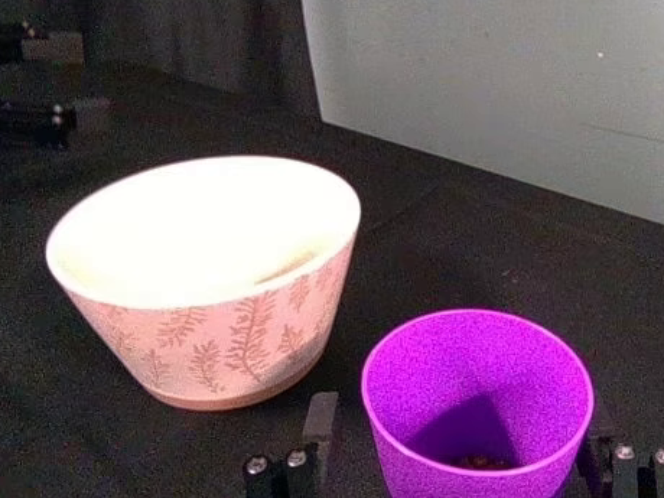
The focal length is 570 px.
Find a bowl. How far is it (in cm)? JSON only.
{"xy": [202, 264], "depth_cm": 31.7}
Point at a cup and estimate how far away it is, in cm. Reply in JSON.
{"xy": [465, 387], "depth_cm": 16.3}
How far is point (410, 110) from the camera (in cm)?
90.4
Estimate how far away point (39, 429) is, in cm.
25.6
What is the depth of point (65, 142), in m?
0.32
